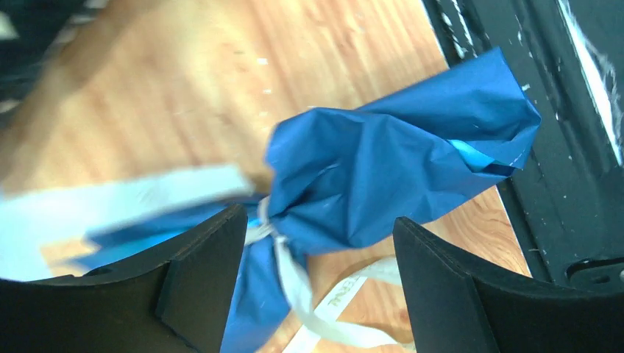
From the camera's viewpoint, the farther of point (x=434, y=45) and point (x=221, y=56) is point (x=221, y=56).
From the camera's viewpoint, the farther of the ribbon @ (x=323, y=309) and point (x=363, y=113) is the ribbon @ (x=323, y=309).
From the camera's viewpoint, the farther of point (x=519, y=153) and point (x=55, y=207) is point (x=55, y=207).
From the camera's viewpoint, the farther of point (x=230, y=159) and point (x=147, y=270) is point (x=230, y=159).
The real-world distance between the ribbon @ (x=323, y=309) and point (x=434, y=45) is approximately 27 cm.
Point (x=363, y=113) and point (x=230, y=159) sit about 17 cm from each other.
